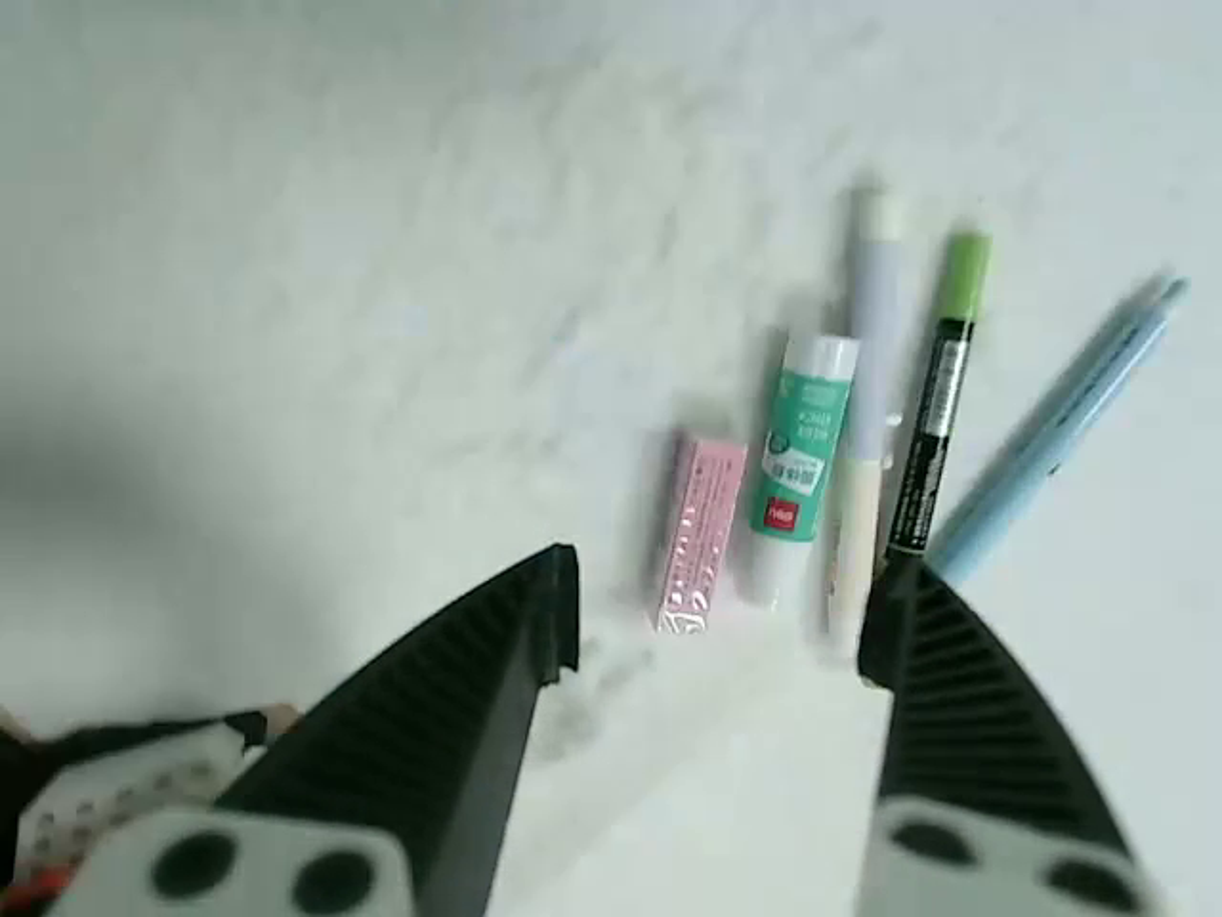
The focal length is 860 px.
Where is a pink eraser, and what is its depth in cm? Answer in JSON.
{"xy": [697, 532], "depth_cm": 25.5}
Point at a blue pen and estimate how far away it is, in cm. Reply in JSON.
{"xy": [1060, 430], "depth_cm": 27.0}
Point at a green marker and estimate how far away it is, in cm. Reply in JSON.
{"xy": [940, 392], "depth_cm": 26.0}
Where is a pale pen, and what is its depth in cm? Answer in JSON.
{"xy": [869, 363], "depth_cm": 25.8}
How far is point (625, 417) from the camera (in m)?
0.25
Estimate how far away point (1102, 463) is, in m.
0.28
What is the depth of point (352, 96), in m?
0.23
